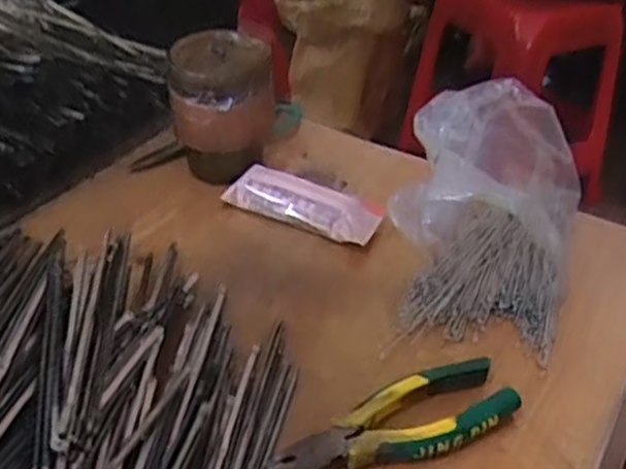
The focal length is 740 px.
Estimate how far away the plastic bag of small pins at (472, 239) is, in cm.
56.5
